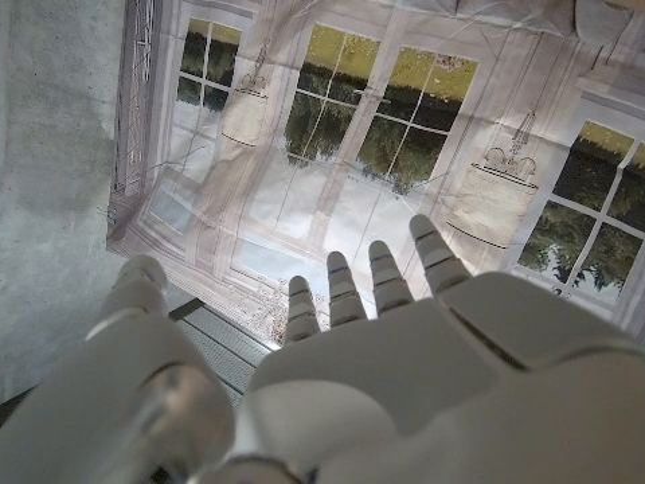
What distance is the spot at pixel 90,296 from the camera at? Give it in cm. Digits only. 117.0
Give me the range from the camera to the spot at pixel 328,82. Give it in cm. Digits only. 66.1
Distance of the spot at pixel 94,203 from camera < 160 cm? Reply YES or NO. YES
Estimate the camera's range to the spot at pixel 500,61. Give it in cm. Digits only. 55.7
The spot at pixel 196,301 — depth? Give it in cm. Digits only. 198.6
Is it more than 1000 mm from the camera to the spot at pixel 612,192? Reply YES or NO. NO
